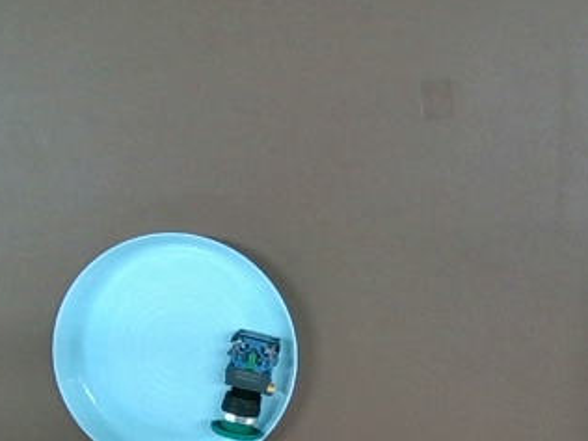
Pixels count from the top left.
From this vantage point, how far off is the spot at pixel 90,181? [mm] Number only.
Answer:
566
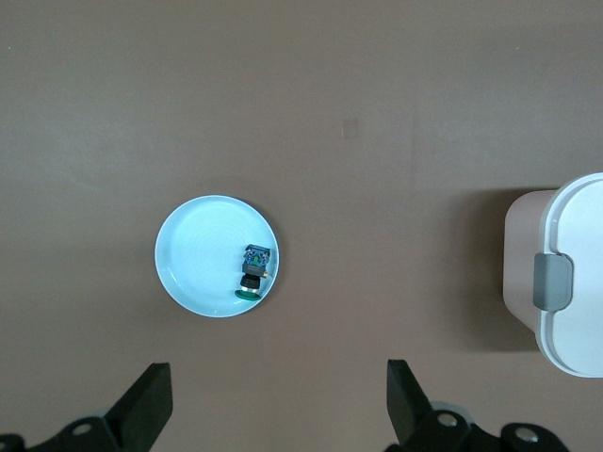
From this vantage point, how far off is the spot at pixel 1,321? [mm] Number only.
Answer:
578
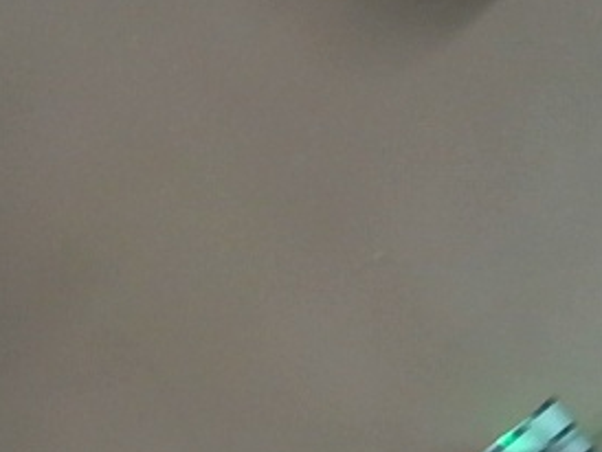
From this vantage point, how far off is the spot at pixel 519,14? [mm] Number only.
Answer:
525
